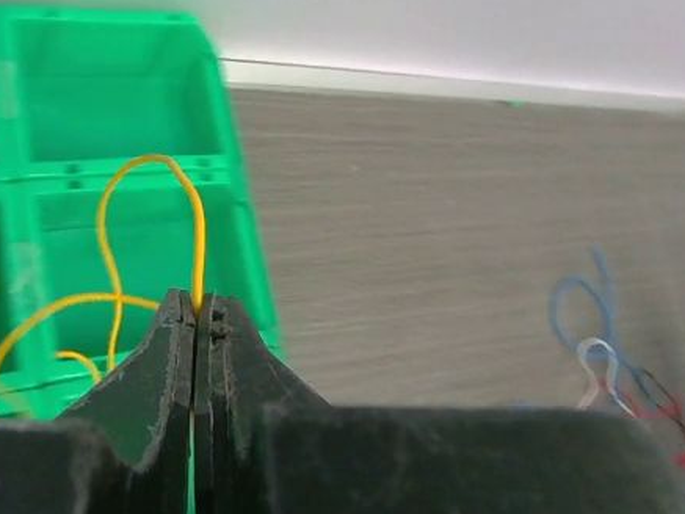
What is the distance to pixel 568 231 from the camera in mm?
750

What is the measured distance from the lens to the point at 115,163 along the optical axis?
412 millimetres

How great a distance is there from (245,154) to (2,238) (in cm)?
24.0

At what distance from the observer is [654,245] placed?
820 millimetres

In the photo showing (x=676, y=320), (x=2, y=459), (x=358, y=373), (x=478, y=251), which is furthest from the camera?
(x=676, y=320)

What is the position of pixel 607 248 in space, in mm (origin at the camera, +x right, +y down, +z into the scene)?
(273, -11, 775)

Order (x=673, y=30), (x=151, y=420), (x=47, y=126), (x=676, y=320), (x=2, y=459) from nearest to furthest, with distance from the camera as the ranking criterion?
1. (x=2, y=459)
2. (x=151, y=420)
3. (x=47, y=126)
4. (x=673, y=30)
5. (x=676, y=320)

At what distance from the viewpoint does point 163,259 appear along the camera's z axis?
49.4cm

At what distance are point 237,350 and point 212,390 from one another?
1.6 centimetres

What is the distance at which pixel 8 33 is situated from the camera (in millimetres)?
394

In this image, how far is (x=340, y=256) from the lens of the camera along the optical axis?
23.09 inches

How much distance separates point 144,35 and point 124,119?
0.233 feet

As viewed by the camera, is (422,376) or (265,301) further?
(422,376)

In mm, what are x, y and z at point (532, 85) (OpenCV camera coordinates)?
(206, -192, 793)

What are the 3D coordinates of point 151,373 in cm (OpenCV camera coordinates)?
(-2.7, 1.6, 9.2)

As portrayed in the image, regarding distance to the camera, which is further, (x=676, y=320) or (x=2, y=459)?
(x=676, y=320)

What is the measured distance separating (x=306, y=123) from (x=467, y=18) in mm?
169

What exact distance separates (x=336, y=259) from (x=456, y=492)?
550mm

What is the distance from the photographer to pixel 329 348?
1.826ft

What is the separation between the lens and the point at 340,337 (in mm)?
566

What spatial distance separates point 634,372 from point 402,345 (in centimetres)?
28.3

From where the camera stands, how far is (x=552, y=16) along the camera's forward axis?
2.126 ft

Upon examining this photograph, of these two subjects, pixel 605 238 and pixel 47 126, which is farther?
pixel 605 238
